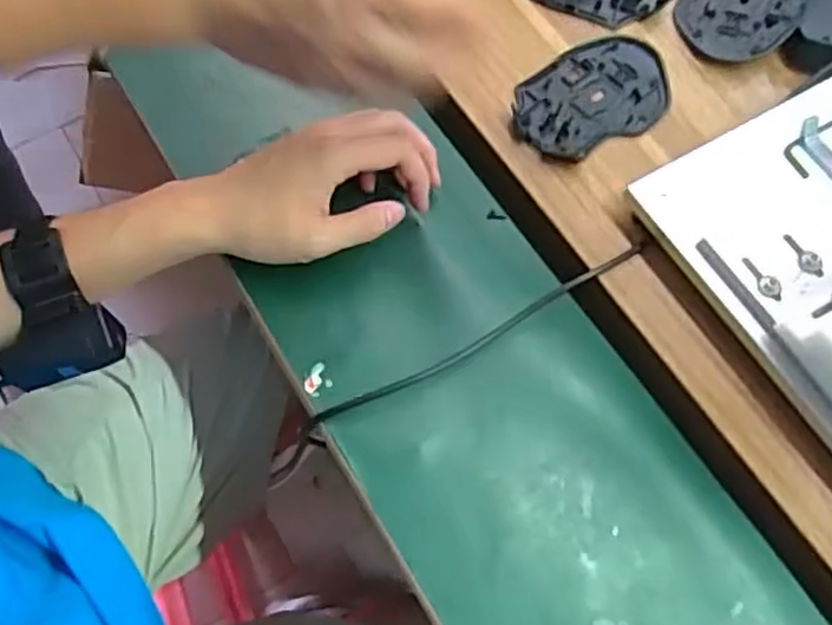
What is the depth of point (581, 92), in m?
0.50
